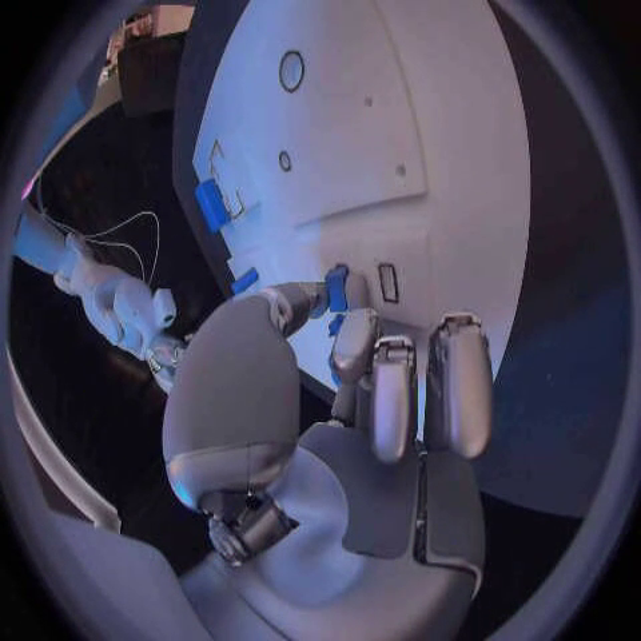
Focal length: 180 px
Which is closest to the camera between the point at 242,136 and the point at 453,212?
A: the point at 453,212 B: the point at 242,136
A
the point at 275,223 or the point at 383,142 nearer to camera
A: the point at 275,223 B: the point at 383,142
B
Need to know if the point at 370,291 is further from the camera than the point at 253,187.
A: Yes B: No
B
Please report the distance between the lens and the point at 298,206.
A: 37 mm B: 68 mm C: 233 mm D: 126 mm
D
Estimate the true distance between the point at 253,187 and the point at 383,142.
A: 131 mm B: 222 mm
A
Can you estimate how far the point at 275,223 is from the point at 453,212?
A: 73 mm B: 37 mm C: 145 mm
C
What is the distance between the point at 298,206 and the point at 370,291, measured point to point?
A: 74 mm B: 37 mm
A
